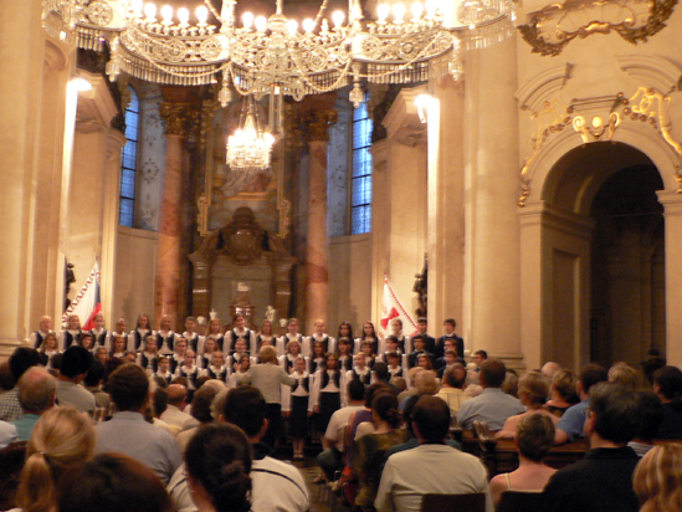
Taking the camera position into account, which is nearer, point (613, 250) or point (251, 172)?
point (613, 250)

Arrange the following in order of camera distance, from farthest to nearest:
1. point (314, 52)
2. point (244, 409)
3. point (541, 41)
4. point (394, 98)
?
point (394, 98)
point (541, 41)
point (314, 52)
point (244, 409)

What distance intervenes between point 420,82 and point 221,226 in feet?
26.4

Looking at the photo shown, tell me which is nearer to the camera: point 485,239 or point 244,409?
point 244,409

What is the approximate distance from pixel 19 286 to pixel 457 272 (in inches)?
285

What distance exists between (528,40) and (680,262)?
3.71 m

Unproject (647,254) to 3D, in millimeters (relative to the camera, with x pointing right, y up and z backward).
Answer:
(5545, 31, -16066)

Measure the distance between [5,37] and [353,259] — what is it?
13533mm

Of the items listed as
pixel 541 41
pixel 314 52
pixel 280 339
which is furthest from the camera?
pixel 280 339

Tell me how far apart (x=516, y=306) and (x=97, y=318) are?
6.55 m

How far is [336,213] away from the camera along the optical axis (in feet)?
81.0

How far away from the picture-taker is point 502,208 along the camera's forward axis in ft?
41.2

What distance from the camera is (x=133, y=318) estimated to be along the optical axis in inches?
902

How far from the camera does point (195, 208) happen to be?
23706mm

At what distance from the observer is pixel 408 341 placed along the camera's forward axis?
44.3ft

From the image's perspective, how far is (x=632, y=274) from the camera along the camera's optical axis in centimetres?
1600

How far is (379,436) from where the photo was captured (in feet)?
17.4

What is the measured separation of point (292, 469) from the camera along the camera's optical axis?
3343mm

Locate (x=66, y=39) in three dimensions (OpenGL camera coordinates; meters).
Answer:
(-2.79, 2.20, -8.86)

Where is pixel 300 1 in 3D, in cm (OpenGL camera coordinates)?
(-109, 672, -2331)

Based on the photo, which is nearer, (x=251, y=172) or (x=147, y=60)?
(x=147, y=60)

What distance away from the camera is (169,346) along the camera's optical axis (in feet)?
47.5

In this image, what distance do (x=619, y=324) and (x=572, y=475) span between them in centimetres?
1321
